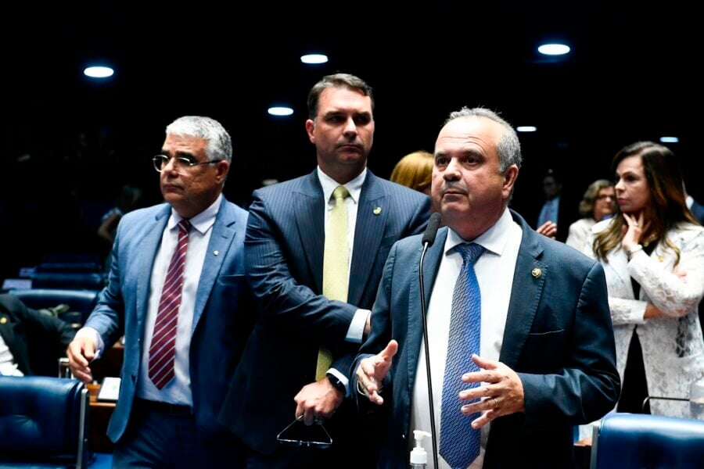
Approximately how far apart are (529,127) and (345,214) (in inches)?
230

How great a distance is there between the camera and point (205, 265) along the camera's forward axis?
110 inches

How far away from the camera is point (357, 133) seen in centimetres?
256

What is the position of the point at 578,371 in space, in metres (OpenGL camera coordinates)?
(0.47, -0.29, -1.78)

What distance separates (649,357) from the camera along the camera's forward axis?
305 centimetres

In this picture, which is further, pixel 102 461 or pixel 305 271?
pixel 102 461

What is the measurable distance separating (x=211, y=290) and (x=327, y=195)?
1.69 ft

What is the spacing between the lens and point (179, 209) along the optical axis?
2.89 metres

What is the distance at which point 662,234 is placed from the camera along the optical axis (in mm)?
3090

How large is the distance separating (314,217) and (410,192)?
0.32 m

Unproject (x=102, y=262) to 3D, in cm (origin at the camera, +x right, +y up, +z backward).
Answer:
(-266, -30, -906)

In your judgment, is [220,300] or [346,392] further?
[220,300]

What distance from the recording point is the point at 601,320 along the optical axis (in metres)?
1.81

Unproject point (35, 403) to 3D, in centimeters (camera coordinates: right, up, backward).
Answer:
(-104, -56, -279)

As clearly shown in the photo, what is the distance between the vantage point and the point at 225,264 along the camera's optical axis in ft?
9.15

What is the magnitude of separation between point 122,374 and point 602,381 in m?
1.62

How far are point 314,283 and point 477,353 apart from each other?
0.77 metres

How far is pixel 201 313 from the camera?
107 inches

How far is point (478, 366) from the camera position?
176 cm

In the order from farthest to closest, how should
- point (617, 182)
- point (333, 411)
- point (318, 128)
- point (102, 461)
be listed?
point (102, 461) → point (617, 182) → point (318, 128) → point (333, 411)

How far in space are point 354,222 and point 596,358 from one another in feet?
3.11

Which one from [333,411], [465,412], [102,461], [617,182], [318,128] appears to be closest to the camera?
[465,412]
